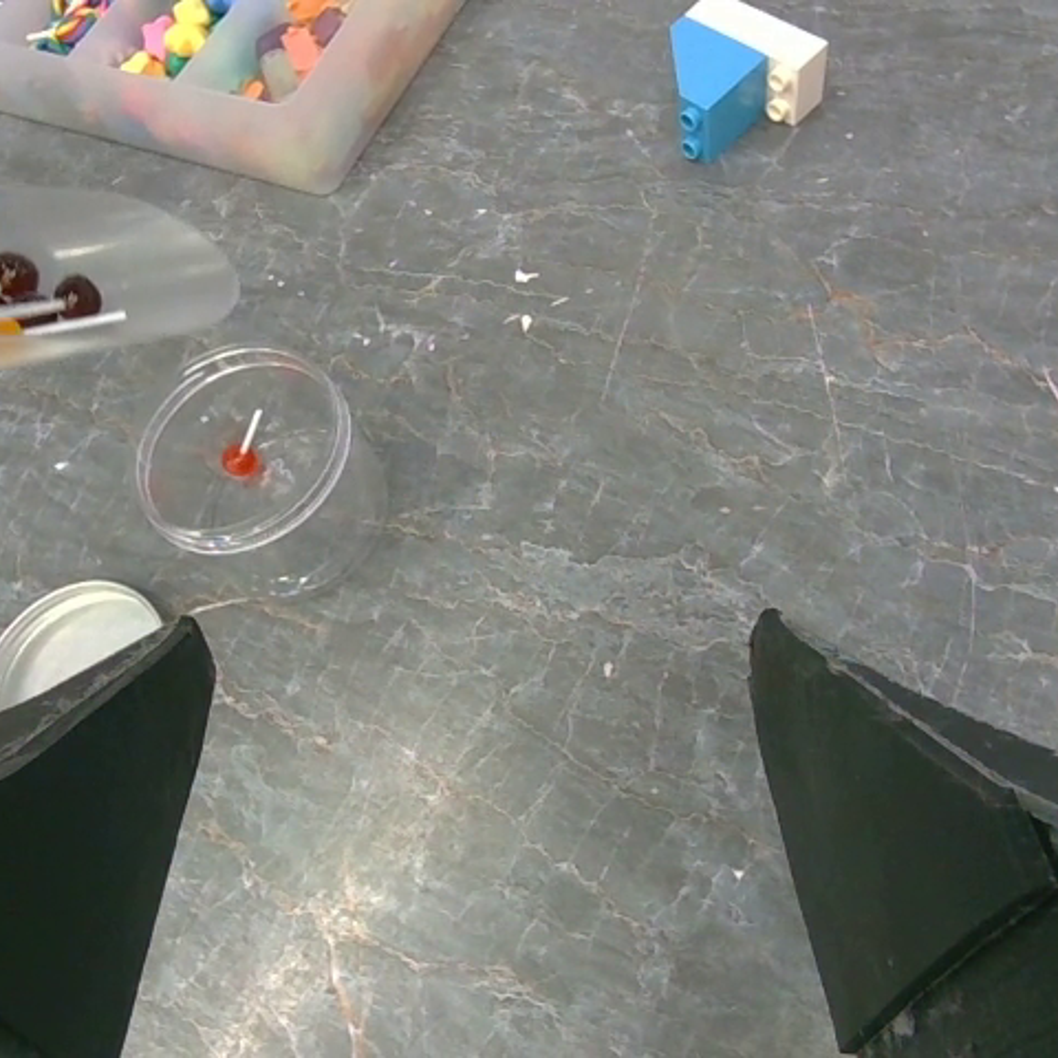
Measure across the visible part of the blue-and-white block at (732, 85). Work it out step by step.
Actual size ≈ 3.8 cm
Endpoints: (678, 91), (763, 82)
Apparent size = √((763 - 678)² + (91 - 82)²) = 85 px
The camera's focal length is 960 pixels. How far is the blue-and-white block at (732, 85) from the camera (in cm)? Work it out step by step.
Distance from the camera = focal length × actual size / apparent size = 960 × 3.8 / 85 = 42.9 cm
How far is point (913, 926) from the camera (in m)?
0.092
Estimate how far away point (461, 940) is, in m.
0.312
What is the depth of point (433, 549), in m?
0.374
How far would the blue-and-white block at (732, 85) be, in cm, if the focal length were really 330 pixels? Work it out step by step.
Distance from the camera = focal length × actual size / apparent size = 330 × 3.8 / 85 = 14.8 cm
